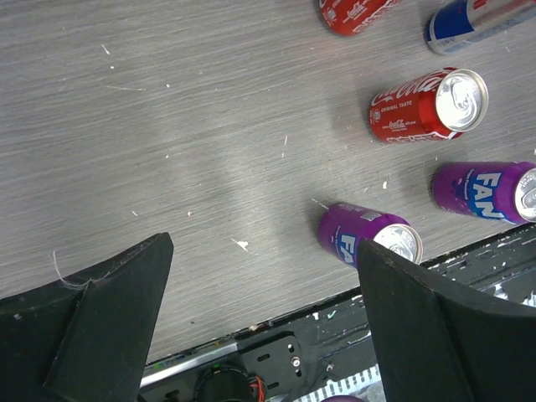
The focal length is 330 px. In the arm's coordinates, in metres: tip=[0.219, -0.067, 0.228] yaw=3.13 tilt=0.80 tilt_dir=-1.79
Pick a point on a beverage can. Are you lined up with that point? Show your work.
Beverage can: pixel (464, 23)
Where the gripper would land, going straight down: (224, 196)
Offset right in the image ~ 0.245 m
Offset up in the image ~ 0.185 m
Image right, in the arm's axes = (cos(yaw), sin(yaw)) = (cos(3.13), sin(3.13)) = (-1.000, 0.012)
Image up, in the arm's axes = (-sin(yaw), cos(yaw)) = (-0.012, -1.000)
Move = offset right * image right + offset up * image up = 0.245 * (-1.000, 0.012) + 0.185 * (-0.012, -1.000) = (-0.247, -0.182) m
Target = tip + move = (0.219, -0.067) + (-0.247, -0.182) = (-0.028, -0.249) m
Length of the move = sqrt((-0.247)**2 + (-0.182)**2) = 0.307 m
Lined up (within 0.02 m)? 0.307 >= 0.02, so no
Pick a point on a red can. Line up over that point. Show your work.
Red can: pixel (440, 105)
Where the gripper would land, going straight down: (224, 196)
Offset right in the image ~ 0.179 m
Offset up in the image ~ 0.089 m
Image right, in the arm's axes = (cos(yaw), sin(yaw)) = (cos(3.13), sin(3.13)) = (-1.000, 0.012)
Image up, in the arm's axes = (-sin(yaw), cos(yaw)) = (-0.012, -1.000)
Move = offset right * image right + offset up * image up = 0.179 * (-1.000, 0.012) + 0.089 * (-0.012, -1.000) = (-0.180, -0.087) m
Target = tip + move = (0.219, -0.067) + (-0.180, -0.087) = (0.039, -0.154) m
Length of the move = sqrt((-0.180)**2 + (-0.087)**2) = 0.200 m
Lined up already (within 0.02 m)? 0.200 >= 0.02, so no
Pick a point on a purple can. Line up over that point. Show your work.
Purple can: pixel (488, 190)
Where the gripper would land, going straight down: (224, 196)
Offset right in the image ~ 0.263 m
Offset up in the image ~ 0.011 m
Image right, in the arm's axes = (cos(yaw), sin(yaw)) = (cos(3.13), sin(3.13)) = (-1.000, 0.012)
Image up, in the arm's axes = (-sin(yaw), cos(yaw)) = (-0.012, -1.000)
Move = offset right * image right + offset up * image up = 0.263 * (-1.000, 0.012) + 0.011 * (-0.012, -1.000) = (-0.263, -0.008) m
Target = tip + move = (0.219, -0.067) + (-0.263, -0.008) = (-0.044, -0.075) m
Length of the move = sqrt((-0.263)**2 + (-0.008)**2) = 0.263 m
Lined up already (within 0.02 m)? 0.263 >= 0.02, so no
